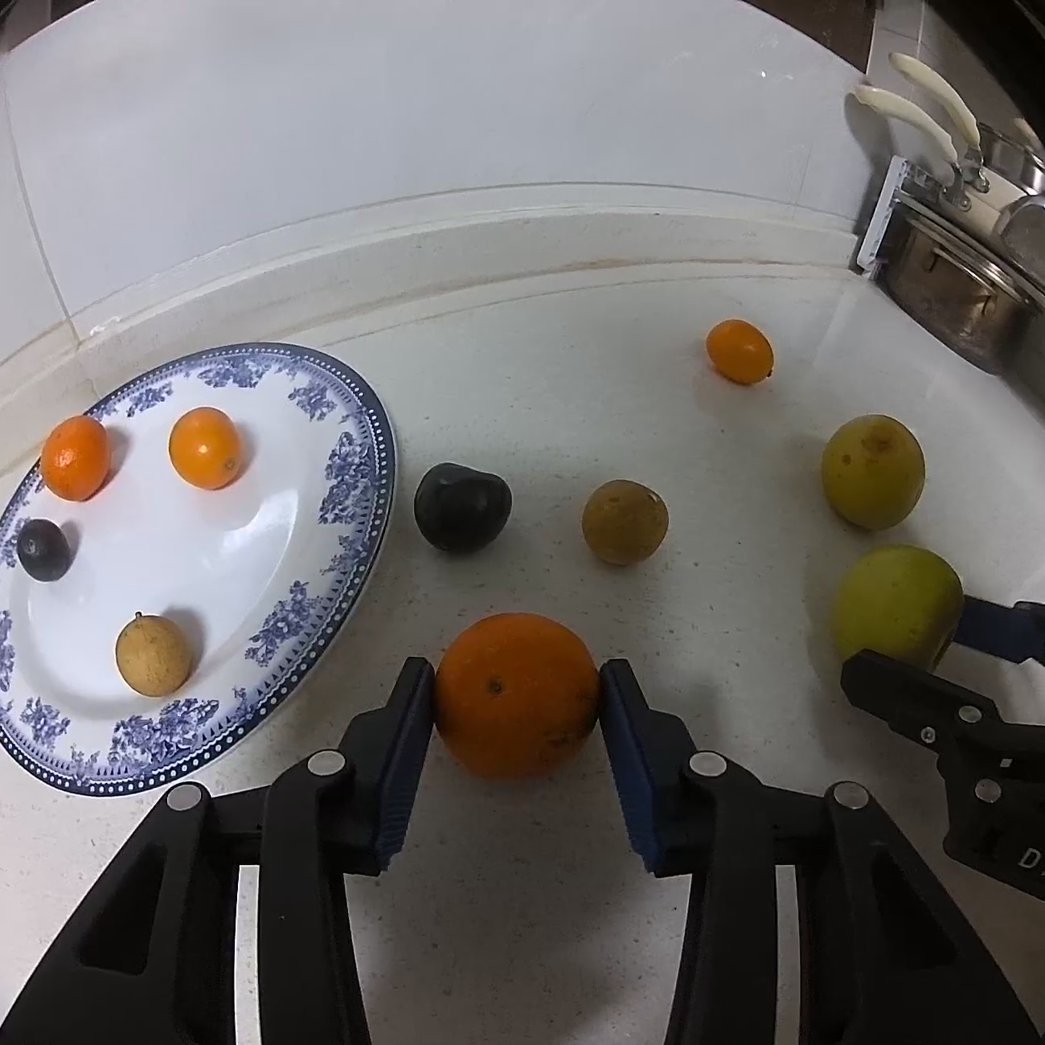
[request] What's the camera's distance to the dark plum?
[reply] 15.1 cm.
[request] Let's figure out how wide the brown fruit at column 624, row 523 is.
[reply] 2.8 cm.
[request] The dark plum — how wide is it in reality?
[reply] 3.0 cm.
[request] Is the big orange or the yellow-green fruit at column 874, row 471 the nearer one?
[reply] The big orange.
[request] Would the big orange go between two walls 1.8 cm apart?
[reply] No.
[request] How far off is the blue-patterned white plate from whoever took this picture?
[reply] 13.6 cm.
